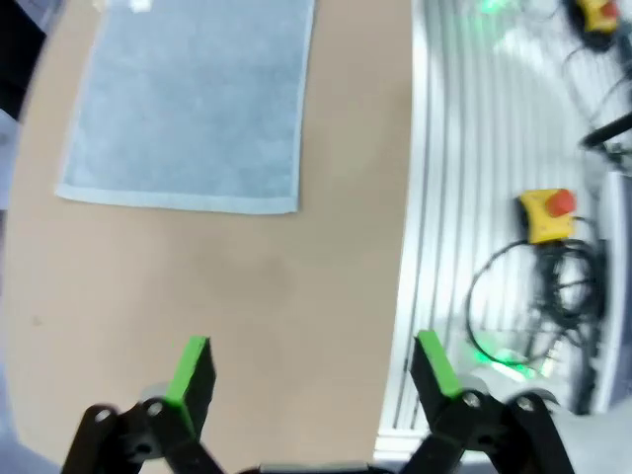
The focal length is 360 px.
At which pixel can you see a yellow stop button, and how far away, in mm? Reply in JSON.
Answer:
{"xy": [547, 211], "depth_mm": 458}

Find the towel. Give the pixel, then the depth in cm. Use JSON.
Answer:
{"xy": [192, 110], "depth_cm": 40.5}

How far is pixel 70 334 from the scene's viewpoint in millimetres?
401

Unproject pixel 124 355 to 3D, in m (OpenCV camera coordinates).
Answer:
(-0.243, 0.144, 0.397)

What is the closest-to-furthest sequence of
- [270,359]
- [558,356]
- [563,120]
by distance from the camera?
[270,359]
[558,356]
[563,120]

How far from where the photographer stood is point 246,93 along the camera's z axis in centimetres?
40.4

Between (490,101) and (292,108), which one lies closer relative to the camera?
(292,108)

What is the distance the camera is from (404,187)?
0.393 metres

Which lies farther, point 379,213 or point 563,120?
point 563,120

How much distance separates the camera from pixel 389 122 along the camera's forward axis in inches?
15.63

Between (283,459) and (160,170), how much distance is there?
38.7cm

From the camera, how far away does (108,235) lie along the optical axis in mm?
403

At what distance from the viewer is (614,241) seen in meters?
0.479

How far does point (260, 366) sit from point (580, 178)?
624 mm

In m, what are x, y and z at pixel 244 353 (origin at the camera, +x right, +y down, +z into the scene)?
(-0.081, 0.126, 0.392)

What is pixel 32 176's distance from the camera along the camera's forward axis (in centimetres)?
41.1

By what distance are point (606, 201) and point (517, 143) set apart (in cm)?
21.2

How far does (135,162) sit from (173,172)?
0.058 metres

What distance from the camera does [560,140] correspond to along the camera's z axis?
526 mm
